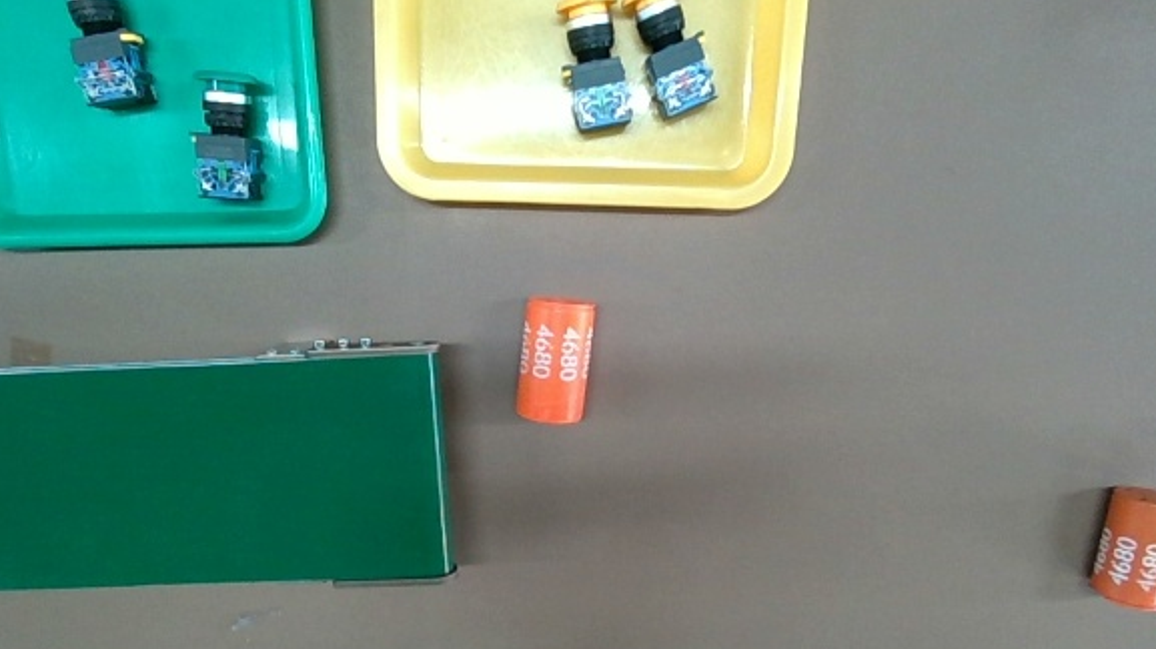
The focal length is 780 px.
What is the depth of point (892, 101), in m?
0.508
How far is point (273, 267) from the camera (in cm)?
53.9
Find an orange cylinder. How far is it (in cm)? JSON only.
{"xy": [1138, 545], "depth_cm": 54.2}
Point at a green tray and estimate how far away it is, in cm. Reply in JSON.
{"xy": [279, 465], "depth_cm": 50.0}
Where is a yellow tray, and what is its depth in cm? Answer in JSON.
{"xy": [475, 125], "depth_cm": 51.4}
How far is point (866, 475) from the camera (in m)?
0.570
